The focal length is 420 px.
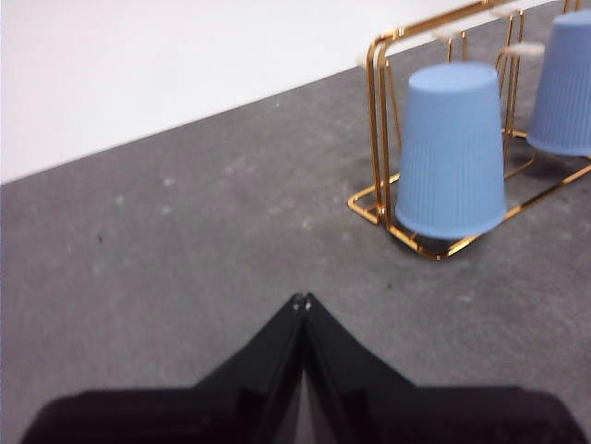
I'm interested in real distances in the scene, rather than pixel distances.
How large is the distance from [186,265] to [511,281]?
0.917 feet

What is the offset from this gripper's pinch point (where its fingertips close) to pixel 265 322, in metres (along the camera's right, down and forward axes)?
(-0.029, 0.051, 0.196)

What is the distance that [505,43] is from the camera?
72.6 cm

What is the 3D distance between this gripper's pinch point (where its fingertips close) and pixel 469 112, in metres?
0.190

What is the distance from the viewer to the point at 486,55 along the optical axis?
70.1 cm

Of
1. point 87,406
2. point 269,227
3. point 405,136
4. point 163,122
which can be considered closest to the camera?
point 87,406

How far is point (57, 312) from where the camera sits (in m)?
0.378

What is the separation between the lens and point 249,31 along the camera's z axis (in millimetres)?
693

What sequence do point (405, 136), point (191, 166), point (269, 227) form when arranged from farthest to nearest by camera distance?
point (191, 166) → point (269, 227) → point (405, 136)

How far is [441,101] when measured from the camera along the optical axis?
0.260m

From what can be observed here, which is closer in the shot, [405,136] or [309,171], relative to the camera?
[405,136]

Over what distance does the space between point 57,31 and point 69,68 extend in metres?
0.050

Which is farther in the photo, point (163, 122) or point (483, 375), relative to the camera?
point (163, 122)

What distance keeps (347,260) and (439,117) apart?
15.0 cm

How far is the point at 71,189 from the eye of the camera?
0.571 meters

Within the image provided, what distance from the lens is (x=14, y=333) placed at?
36.6 centimetres

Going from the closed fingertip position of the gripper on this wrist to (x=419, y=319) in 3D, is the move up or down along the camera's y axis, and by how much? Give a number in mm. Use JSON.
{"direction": "down", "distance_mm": 44}

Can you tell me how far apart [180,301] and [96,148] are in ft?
1.394

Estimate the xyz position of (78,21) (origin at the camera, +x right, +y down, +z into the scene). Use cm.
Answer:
(-30.9, -27.8, 58.2)

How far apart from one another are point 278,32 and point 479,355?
24.37 inches

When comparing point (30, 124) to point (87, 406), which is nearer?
point (87, 406)

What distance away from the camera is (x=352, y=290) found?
1.114 feet

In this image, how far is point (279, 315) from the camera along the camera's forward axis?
0.113 metres

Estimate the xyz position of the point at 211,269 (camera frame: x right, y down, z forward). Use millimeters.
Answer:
(-84, 44, 389)

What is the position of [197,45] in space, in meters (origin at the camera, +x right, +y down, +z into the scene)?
(-0.167, -0.280, 0.667)

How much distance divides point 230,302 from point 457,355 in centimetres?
18.0

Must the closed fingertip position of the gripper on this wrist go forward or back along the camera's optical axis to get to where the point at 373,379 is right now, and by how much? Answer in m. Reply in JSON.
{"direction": "back", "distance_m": 0.052}
